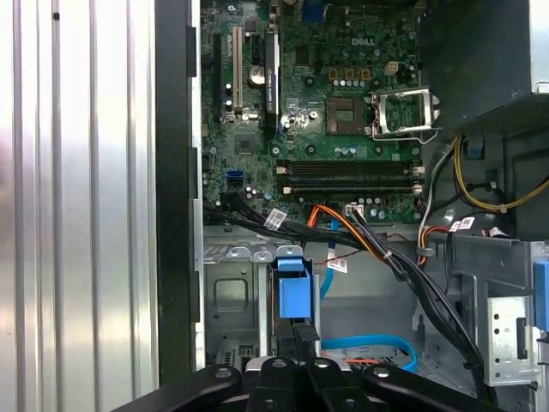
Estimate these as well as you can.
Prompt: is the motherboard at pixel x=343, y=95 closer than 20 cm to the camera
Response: no

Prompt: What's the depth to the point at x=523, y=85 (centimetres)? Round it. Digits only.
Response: 25

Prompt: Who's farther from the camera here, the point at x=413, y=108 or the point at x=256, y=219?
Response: point at x=413, y=108

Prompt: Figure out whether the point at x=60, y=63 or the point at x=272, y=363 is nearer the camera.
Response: point at x=272, y=363

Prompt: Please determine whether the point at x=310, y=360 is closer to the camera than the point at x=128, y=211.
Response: yes

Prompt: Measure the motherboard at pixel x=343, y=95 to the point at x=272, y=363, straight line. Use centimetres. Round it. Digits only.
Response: 32

